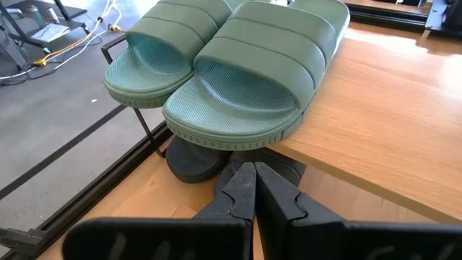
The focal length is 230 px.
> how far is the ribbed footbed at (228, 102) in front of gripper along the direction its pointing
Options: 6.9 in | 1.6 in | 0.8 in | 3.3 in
3.3 in
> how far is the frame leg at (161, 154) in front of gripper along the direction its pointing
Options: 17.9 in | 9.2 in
9.2 in
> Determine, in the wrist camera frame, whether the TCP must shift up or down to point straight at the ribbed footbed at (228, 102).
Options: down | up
up
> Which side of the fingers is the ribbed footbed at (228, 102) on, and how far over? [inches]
0.6 in left
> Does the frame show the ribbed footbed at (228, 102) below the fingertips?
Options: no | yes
no
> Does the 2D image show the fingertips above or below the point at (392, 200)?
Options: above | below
above
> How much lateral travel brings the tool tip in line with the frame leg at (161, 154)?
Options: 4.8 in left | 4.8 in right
4.8 in left
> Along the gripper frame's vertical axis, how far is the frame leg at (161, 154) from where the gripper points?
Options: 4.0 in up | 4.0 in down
4.0 in down
